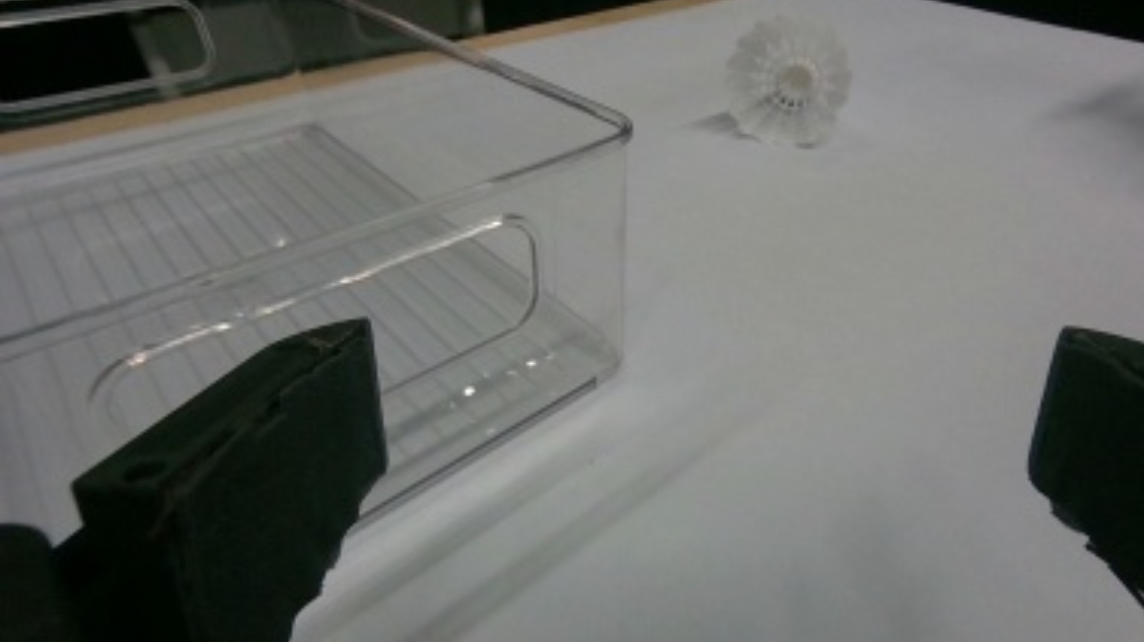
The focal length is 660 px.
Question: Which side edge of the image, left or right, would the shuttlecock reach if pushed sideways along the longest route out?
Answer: Left

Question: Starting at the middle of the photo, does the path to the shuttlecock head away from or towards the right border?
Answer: Towards

